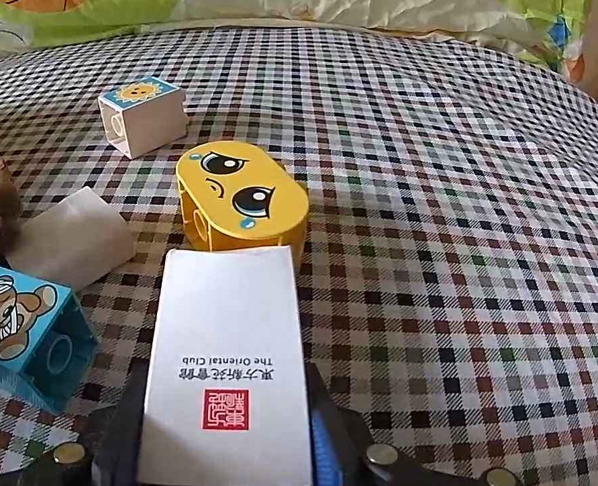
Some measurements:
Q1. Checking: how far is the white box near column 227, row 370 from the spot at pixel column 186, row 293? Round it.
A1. 1 inch.

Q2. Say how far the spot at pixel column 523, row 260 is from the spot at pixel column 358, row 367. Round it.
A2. 4 inches.

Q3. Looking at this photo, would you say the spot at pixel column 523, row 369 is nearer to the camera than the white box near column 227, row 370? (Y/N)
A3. N.

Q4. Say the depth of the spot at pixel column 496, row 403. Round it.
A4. 5 inches.

